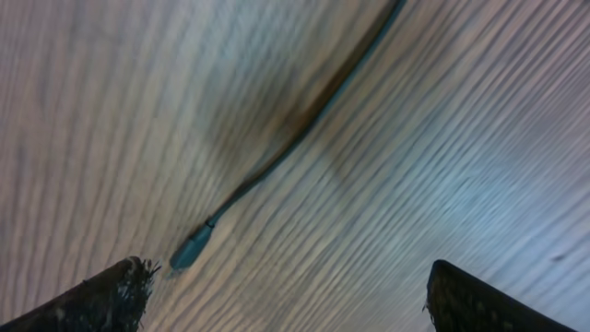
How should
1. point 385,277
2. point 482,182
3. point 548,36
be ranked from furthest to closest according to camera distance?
1. point 385,277
2. point 482,182
3. point 548,36

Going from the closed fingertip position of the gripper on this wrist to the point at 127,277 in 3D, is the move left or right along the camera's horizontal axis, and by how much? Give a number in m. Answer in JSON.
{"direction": "left", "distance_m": 0.047}

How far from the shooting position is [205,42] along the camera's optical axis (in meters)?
0.149

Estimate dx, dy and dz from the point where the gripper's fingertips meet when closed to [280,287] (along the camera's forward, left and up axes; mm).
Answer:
(106, 8, -48)

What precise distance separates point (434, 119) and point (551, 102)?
0.186 feet

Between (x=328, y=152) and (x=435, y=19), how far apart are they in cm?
8.1

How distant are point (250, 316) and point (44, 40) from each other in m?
0.207

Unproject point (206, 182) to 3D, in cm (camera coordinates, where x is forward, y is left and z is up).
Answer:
(17.6, 5.1, -1.0)

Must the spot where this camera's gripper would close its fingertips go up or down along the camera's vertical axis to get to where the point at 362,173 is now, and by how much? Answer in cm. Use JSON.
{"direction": "up", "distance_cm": 3.0}

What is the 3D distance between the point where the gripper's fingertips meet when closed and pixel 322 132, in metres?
0.086

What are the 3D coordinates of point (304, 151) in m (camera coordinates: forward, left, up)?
(0.166, -0.007, 0.007)

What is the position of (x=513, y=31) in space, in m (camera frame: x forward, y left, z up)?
(0.138, -0.103, 0.062)

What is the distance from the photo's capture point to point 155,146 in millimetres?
170

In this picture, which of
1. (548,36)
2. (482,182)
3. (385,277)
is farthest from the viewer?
(385,277)

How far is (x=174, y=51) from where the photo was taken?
0.496 ft

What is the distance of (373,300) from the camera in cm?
20.0

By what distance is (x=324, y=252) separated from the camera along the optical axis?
0.189 meters

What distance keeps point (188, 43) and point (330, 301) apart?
0.180 m

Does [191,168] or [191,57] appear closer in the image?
[191,57]

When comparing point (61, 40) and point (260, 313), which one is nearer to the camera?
point (61, 40)

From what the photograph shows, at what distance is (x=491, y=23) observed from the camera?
0.452 ft

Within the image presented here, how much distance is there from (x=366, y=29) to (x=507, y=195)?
0.122m

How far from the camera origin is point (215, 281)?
0.203 m

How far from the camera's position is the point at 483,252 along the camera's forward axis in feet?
0.595

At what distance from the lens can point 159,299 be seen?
0.695ft

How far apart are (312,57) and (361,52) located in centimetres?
2.4
